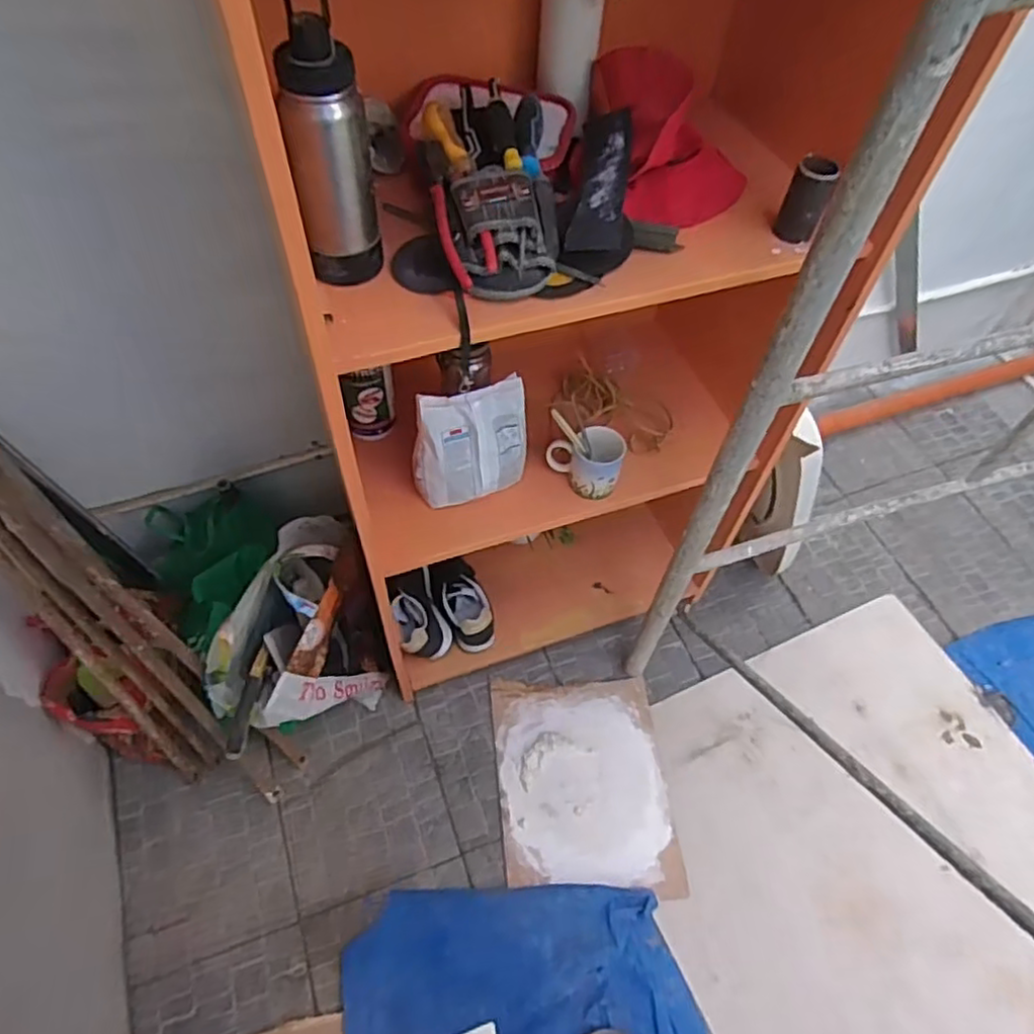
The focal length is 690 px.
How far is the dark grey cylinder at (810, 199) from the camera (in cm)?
78.9
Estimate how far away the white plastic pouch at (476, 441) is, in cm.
103.8
